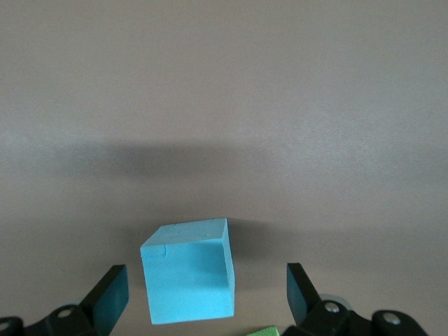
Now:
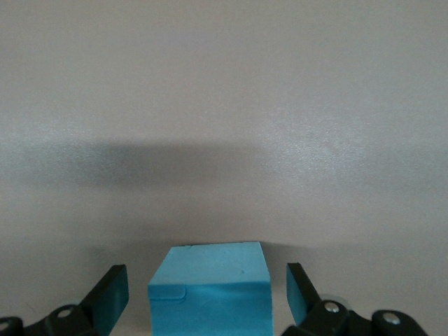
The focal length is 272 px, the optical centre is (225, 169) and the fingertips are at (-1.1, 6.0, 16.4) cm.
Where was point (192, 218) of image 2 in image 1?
[180, 201]
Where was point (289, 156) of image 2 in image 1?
[254, 154]
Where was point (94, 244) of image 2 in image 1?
[108, 221]
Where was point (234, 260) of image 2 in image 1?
[202, 230]
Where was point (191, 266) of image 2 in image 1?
[172, 235]
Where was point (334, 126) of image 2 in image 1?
[288, 131]
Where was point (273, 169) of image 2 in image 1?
[242, 164]
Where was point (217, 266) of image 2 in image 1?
[190, 234]
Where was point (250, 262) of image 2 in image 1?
[213, 230]
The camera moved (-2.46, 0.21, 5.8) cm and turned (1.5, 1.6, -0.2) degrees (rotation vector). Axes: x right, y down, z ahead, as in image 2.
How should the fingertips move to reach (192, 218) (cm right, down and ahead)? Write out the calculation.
Match in image 1: (180, 201)
Lens distortion: small
With the camera's turn undone = (180, 201) rotated by (-1.5, -1.6, 0.2) degrees = (172, 208)
Parallax in x = 172 - 192 = -20 px
Pixels from centre = 172 - 225 = -53 px
Depth = (focal length · move right - pixels from centre · move ahead) / parallax = (272 · (-2.46) - (-53) · 5.8) / (-20) = (-669.12 - (-307.4)) / (-20) = -361.72 / (-20) = 18.1 cm
Right of the camera = (x - centre x) · depth / focal length = (192 - 225) · 18.1 / 272 = -2.2 cm
Down from the camera = (y - centre y) · depth / focal length = (218 - 169) · 18.1 / 272 = 3.3 cm
From the fingertips = (right, down, depth) - fingertips = (-2.2, 3.3, 18.1) - (-1.1, 6.0, 16.4) = (-1.1, -2.7, 1.7) cm
Between the fingers? no
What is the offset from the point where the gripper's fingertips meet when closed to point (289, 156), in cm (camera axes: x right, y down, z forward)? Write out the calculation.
Match in image 1: (254, 154)
Lens distortion: small
With the camera's turn undone = (254, 154) rotated by (-1.5, -1.6, 0.2) degrees = (246, 161)
Parallax in x = 246 - 289 = -43 px
Pixels from centre = 246 - 225 = 21 px
Depth = (focal length · move right - pixels from centre · move ahead) / parallax = (272 · (-2.46) - 21 · 5.8) / (-43) = (-669.12 - 121.8) / (-43) = -790.92 / (-43) = 18.4 cm
Right of the camera = (x - centre x) · depth / focal length = (289 - 225) · 18.4 / 272 = 4.3 cm
Down from the camera = (y - centre y) · depth / focal length = (156 - 169) · 18.4 / 272 = -0.9 cm
From the fingertips = (right, down, depth) - fingertips = (4.3, -0.9, 18.4) - (-1.1, 6.0, 16.4) = (5.4, -6.9, 2.0) cm
Between the fingers? no
